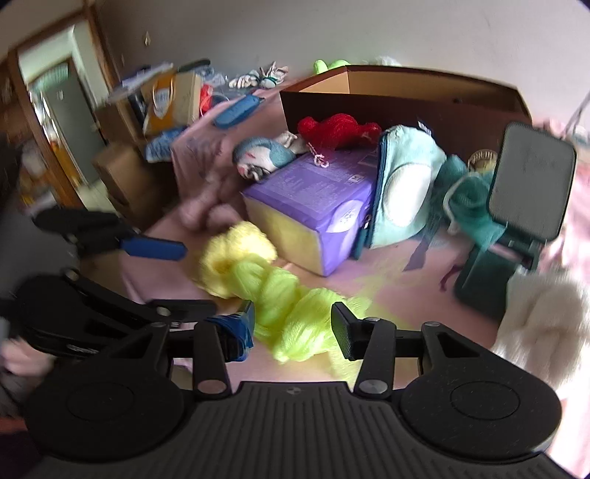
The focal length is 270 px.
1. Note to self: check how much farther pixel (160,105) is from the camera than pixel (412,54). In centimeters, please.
19.9 cm
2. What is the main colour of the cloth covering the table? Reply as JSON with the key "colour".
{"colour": "pink"}
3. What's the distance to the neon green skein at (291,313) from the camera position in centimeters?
17.0 cm
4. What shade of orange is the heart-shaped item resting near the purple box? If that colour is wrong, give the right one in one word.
Red
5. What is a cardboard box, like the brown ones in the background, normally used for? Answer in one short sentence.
It is normally used for storing or carrying things.
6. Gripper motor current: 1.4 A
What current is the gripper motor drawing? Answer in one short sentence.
The gripper motor is drawing 1.4 A.
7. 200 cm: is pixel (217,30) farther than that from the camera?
no
